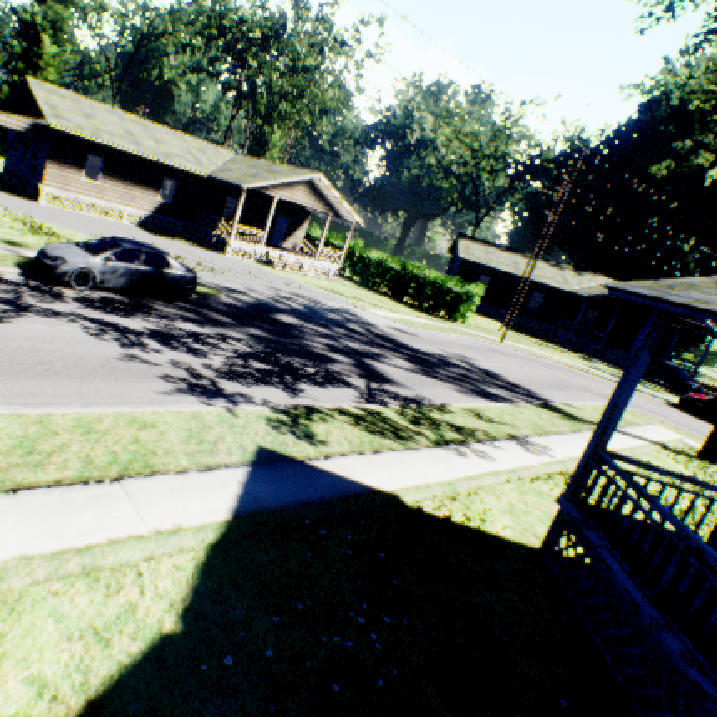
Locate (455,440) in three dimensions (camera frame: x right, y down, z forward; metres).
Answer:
(2.29, 1.99, 13.41)

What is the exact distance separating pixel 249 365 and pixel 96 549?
8.55 m

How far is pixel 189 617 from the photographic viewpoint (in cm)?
527

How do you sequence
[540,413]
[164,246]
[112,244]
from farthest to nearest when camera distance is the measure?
1. [164,246]
2. [540,413]
3. [112,244]

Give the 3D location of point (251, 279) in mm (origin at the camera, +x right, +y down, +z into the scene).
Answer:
(-5685, -4139, 27637)

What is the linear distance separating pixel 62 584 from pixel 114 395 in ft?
16.1

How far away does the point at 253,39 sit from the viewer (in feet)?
206

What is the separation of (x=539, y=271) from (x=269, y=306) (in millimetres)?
37109

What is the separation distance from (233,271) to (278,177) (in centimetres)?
896

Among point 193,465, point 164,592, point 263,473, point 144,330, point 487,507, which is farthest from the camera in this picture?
point 144,330

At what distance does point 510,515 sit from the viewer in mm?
10578

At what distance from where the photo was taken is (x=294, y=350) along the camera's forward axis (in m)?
16.8

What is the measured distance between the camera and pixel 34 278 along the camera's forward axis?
14694 millimetres

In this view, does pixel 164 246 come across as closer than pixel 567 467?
No

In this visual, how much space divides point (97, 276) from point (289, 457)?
383 inches

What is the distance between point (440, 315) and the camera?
134ft

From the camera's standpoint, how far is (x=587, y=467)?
907 cm

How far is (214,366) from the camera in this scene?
12753 millimetres

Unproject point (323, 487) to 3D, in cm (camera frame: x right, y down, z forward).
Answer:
(-60, 210, 874)

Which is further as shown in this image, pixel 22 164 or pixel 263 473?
pixel 22 164

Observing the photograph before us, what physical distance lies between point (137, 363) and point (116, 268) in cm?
568

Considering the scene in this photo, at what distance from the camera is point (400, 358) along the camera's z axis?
2099 cm
